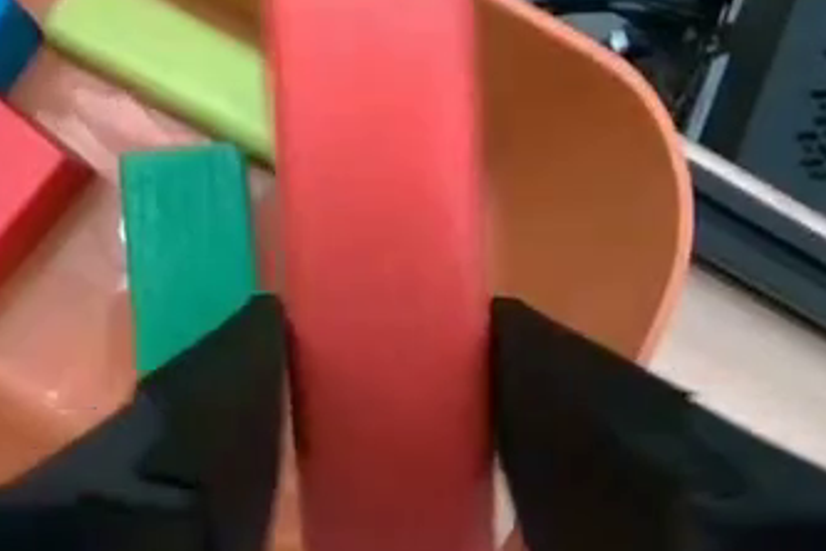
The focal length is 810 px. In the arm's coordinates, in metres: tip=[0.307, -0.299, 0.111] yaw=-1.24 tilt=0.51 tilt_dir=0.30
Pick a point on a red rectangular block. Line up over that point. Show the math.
Red rectangular block: at (373, 254)
Where the gripper would land: (393, 321)
Gap right in the image: about -0.004 m
Gap up in the image: about 0.008 m
Image right, in the arm's axes = (cos(yaw), sin(yaw)) = (cos(-1.24), sin(-1.24)) = (0.325, -0.946)
Image up, in the arm's axes = (-sin(yaw), cos(yaw)) = (0.946, 0.325)
Move = gap right * image right + gap up * image up = -0.004 * (0.325, -0.946) + 0.008 * (0.946, 0.325) = (0.006, 0.006) m
Goal = tip + move = (0.307, -0.299) + (0.006, 0.006) = (0.313, -0.293) m
Length of the move = sqrt(0.006^2 + 0.006^2) = 0.008 m
Lined up to begin with (within 0.02 m)? 0.008 < 0.02, so yes
